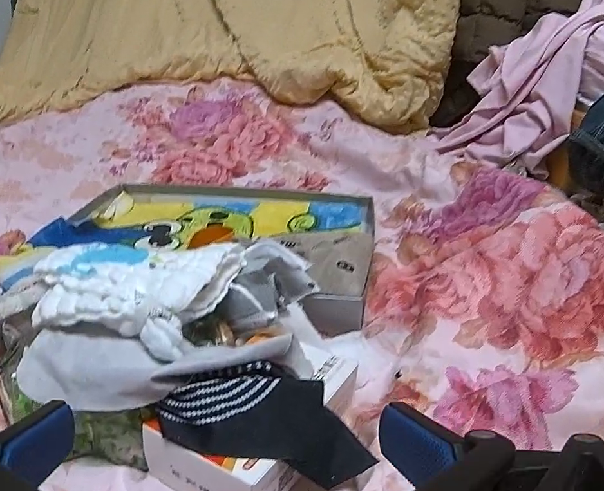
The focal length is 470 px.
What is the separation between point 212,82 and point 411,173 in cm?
48.2

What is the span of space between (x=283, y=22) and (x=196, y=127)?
1.084ft

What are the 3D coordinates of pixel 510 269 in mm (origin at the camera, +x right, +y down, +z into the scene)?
(174, 17, 370)

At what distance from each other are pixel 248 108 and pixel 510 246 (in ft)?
1.872

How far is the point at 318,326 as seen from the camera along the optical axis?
377 millimetres

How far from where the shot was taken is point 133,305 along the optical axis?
0.842ft

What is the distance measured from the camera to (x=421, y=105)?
810mm

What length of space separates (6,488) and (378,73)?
873 millimetres

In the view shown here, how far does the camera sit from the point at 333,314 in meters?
0.373

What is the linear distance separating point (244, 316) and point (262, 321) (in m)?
0.013

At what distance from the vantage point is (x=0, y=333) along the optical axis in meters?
0.297

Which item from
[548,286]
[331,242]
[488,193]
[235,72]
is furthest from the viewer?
[235,72]

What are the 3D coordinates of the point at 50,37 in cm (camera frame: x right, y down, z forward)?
(-61.7, -55.4, 102.1)

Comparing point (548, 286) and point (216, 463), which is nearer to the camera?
point (216, 463)

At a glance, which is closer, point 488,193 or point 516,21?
point 488,193

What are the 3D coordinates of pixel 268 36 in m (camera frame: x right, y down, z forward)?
(-0.056, -0.422, 0.898)

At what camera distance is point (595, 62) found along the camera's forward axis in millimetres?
511

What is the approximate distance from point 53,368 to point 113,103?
739 millimetres

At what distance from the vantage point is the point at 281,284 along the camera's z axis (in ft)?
1.091

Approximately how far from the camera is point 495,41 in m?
0.730

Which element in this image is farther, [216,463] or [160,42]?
[160,42]

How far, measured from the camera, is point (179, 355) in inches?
9.86

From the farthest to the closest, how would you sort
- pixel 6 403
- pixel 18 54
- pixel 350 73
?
pixel 18 54, pixel 350 73, pixel 6 403
